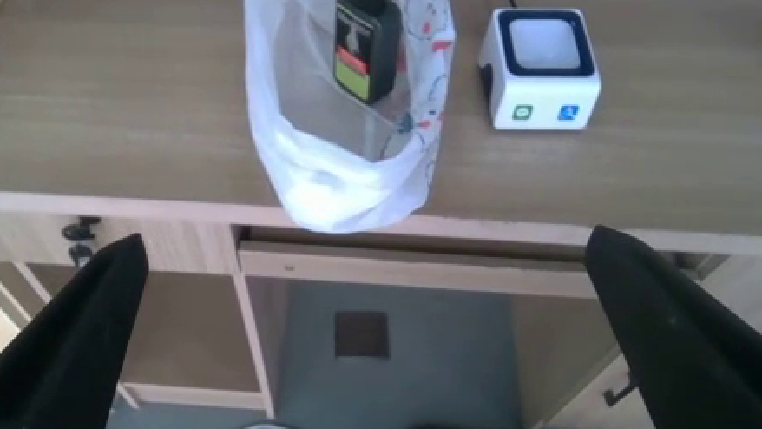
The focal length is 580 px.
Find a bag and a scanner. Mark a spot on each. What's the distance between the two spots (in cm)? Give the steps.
Bag: at (337, 160), depth ~ 41.9 cm
Scanner: at (540, 65), depth ~ 52.0 cm
Gap across the image ~ 22.0 cm
Depth gap = 52.0 - 41.9 = 10.1 cm
Distance = sqrt(gap across the image**2 + depth gap**2) = sqrt(22.0**2 + 10.1**2) = 24.2 cm
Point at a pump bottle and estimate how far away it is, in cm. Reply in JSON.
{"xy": [368, 39], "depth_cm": 50.8}
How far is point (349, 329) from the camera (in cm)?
120.8
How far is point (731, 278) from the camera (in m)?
0.557
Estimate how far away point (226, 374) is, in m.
1.017
